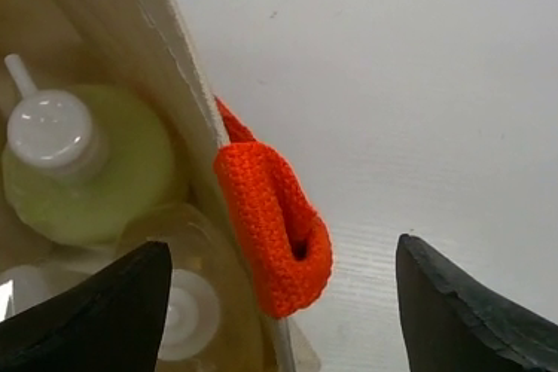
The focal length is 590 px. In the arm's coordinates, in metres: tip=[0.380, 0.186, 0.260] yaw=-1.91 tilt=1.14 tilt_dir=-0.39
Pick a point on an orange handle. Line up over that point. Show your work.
Orange handle: at (281, 234)
Spot straight below the gripper: (283, 254)
Gap right in the image ≈ -0.001 m
Gap up in the image ≈ 0.001 m
Image right, in the arm's axes = (cos(yaw), sin(yaw)) = (cos(-1.91), sin(-1.91)) = (-0.333, -0.943)
Image up, in the arm's axes = (-sin(yaw), cos(yaw)) = (0.943, -0.333)
Move = gap right × image right + gap up × image up = -0.001 × (-0.333, -0.943) + 0.001 × (0.943, -0.333) = (0.001, 0.001) m
New position = tip + move = (0.380, 0.186) + (0.001, 0.001) = (0.381, 0.187) m
Length of the move = √(0.001² + 0.001²) = 0.001 m
Lined up to begin with (within 0.02 m)? 0.001 < 0.02, so yes
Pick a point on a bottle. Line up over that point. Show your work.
Bottle: at (90, 162)
Spot straight below the gripper: (283, 254)
Gap right in the image ≈ -0.070 m
Gap up in the image ≈ 0.046 m
Image right, in the arm's axes = (cos(yaw), sin(yaw)) = (cos(-1.91), sin(-1.91)) = (-0.333, -0.943)
Image up, in the arm's axes = (-sin(yaw), cos(yaw)) = (0.943, -0.333)
Move = gap right × image right + gap up × image up = -0.070 × (-0.333, -0.943) + 0.046 × (0.943, -0.333) = (0.067, 0.051) m
New position = tip + move = (0.380, 0.186) + (0.067, 0.051) = (0.447, 0.237) m
Length of the move = √(0.067² + 0.051²) = 0.084 m
Lined up to begin with (within 0.02 m)? 0.084 ≥ 0.02, so no
